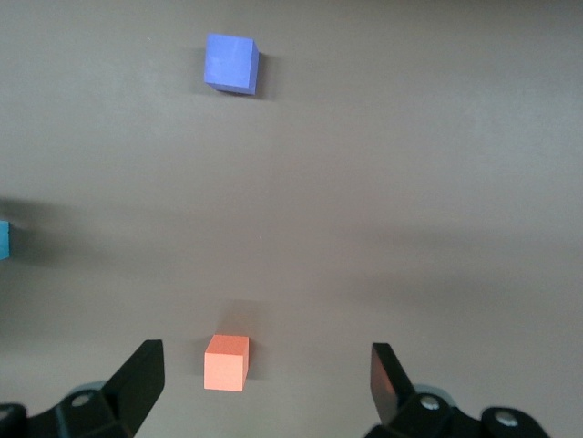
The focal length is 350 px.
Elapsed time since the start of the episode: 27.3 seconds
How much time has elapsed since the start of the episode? The elapsed time is 27.3 seconds.
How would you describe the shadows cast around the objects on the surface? The shadows are soft and diffuse.
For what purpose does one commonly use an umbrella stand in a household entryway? An umbrella stand is used to store umbrellas upright and to collect water dripping from wet ones.
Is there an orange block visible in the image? Yes, there is.
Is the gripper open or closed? The gripper is open, with its two fingers spread apart.
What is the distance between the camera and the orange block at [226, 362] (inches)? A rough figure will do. 21
